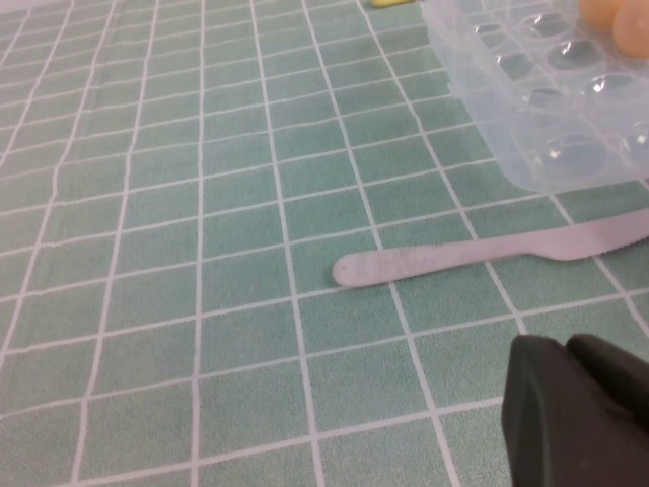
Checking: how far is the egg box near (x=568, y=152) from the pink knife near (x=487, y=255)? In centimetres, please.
Roughly 7.2 cm.
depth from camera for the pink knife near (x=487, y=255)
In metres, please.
Looks like 0.306 m.
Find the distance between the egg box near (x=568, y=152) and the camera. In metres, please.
Around 0.322 m.
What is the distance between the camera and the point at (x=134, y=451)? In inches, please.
10.1 in or so.
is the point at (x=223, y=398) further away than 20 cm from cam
Yep
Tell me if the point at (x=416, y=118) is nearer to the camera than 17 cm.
Nope
